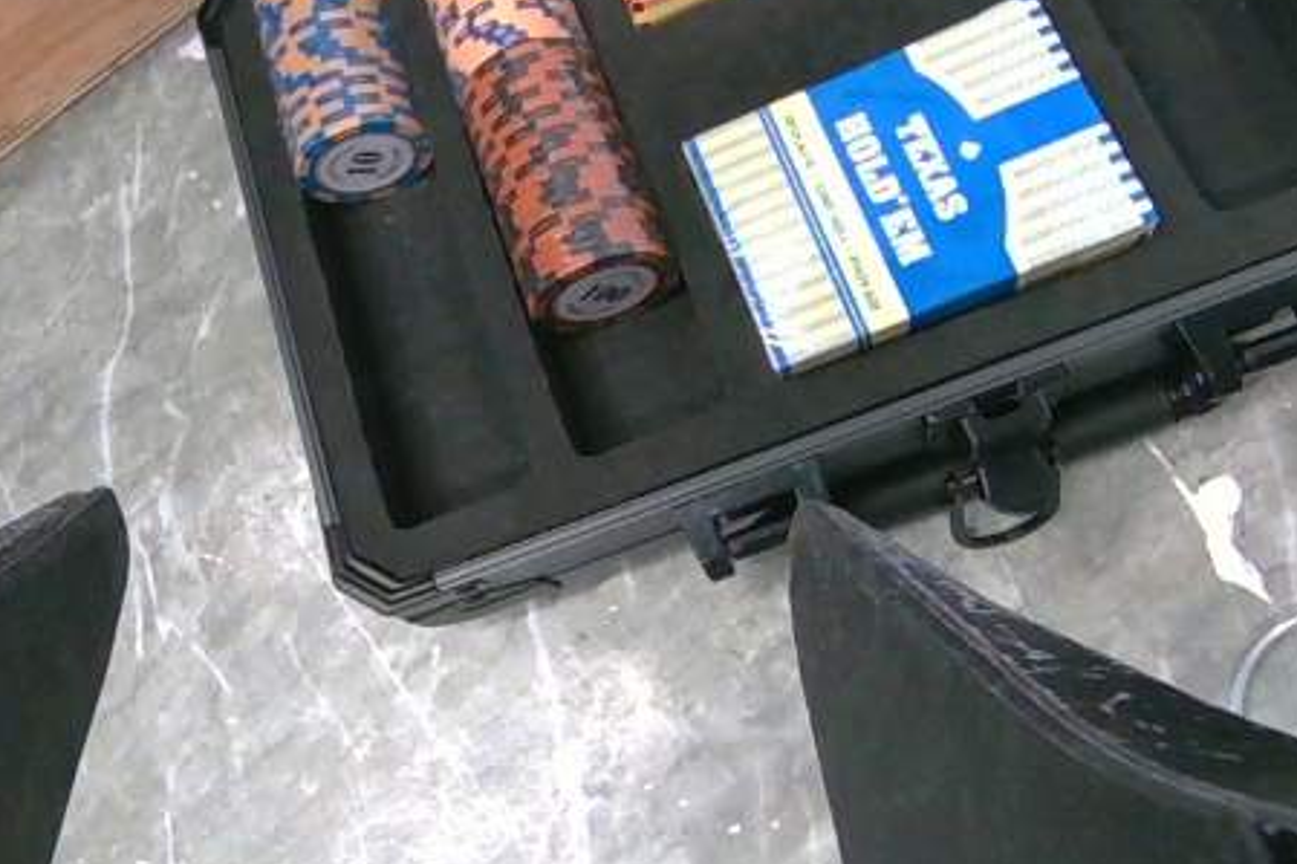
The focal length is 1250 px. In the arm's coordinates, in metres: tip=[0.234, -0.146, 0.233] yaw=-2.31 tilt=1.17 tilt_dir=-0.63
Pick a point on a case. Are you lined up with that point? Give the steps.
Case: pixel (423, 374)
Going straight down, the gripper lands at: (677, 642)
Gap right in the picture ≈ -0.065 m
Gap up in the picture ≈ 0.072 m
Picture right, in the arm's axes = (cos(yaw), sin(yaw)) = (cos(-2.31), sin(-2.31)) = (-0.674, -0.739)
Picture up, in the arm's axes = (-sin(yaw), cos(yaw)) = (0.739, -0.674)
Move = gap right · picture right + gap up · picture up = -0.065 · (-0.674, -0.739) + 0.072 · (0.739, -0.674) = (0.097, 0.000) m
Goal = tip + move = (0.234, -0.146) + (0.097, 0.000) = (0.331, -0.146) m
Distance to move = √(0.097² + 0.000²) = 0.097 m
Lined up (within 0.02 m)? 0.097 ≥ 0.02, so no
